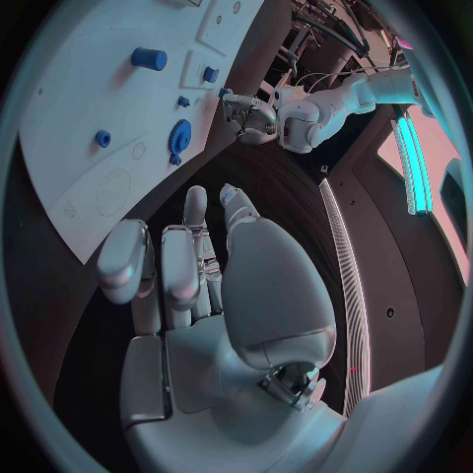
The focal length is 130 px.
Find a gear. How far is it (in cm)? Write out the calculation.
Position in the image: (180, 133)
Edges: (169, 162), (187, 120)
Span in pixels = √((187 − 169)² + (162 − 120)²) = 46 px
Actual span ≈ 7.9 cm
Distance from the camera = focal length × actual span ÷ span in pixels = 130 × 7.9 ÷ 46 = 22.3 cm
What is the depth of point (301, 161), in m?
2.284
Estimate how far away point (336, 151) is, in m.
2.155
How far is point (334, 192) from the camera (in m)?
1.973
